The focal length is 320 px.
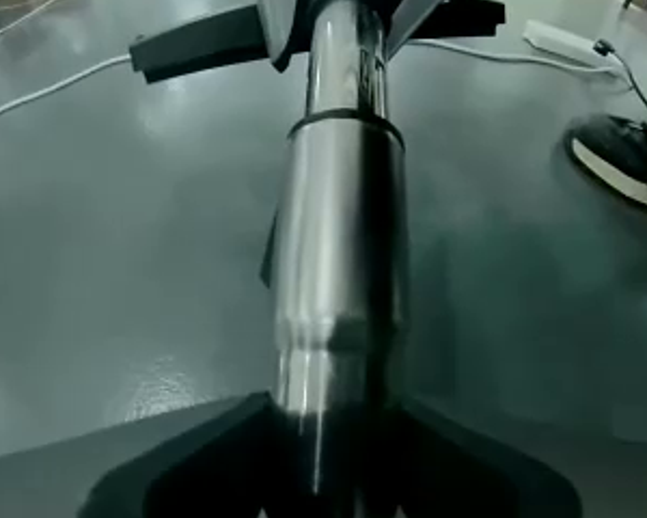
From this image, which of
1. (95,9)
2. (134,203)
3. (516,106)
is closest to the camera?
(134,203)

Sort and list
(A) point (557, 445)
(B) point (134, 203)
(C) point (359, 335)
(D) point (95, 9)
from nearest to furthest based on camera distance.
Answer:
(C) point (359, 335) → (A) point (557, 445) → (B) point (134, 203) → (D) point (95, 9)

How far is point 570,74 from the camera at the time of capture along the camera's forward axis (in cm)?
47.6

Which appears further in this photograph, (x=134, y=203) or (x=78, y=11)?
(x=78, y=11)

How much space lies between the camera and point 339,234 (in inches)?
3.78

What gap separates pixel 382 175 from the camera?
0.104 meters

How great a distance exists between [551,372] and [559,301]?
6.8 cm

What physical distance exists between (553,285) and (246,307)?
268 millimetres

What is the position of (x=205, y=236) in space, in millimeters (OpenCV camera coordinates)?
(-104, -19, 278)

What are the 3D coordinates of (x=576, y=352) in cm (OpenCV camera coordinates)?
(21.1, 8.2, 22.7)

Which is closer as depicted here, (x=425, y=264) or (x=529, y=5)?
(x=425, y=264)

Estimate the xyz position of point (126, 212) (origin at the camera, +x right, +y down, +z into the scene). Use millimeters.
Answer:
(-194, -44, 291)

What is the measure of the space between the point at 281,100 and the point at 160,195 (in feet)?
0.642

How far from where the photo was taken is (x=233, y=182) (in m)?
0.312

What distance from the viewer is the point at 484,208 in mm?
302

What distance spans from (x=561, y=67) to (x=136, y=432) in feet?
2.705

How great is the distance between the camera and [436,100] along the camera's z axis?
15.65 inches

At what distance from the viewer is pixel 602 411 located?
0.662 feet

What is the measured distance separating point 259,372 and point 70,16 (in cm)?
115.1

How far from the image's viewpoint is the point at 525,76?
45.1 cm

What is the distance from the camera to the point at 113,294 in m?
0.246

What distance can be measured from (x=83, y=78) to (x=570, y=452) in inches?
31.14

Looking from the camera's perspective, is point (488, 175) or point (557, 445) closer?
point (557, 445)
